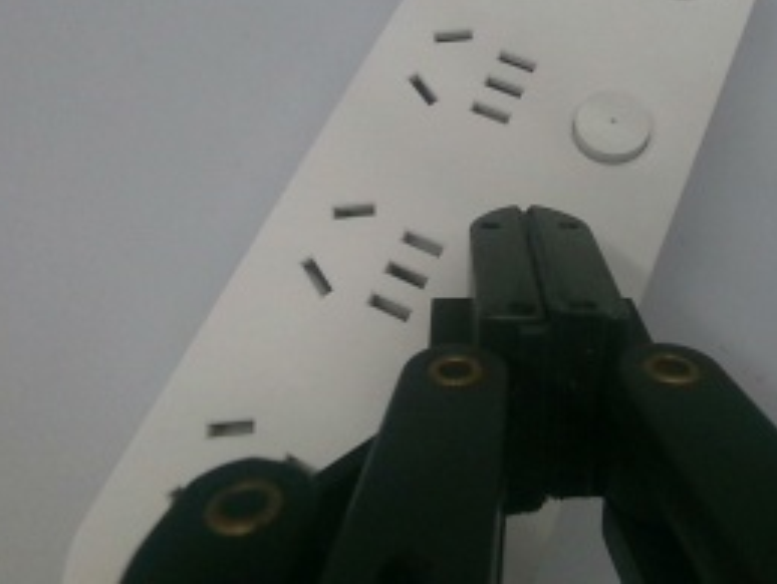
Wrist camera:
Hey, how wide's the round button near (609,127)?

0.6 inches

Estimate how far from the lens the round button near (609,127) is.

4.8 inches

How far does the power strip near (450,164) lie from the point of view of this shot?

4.8 inches

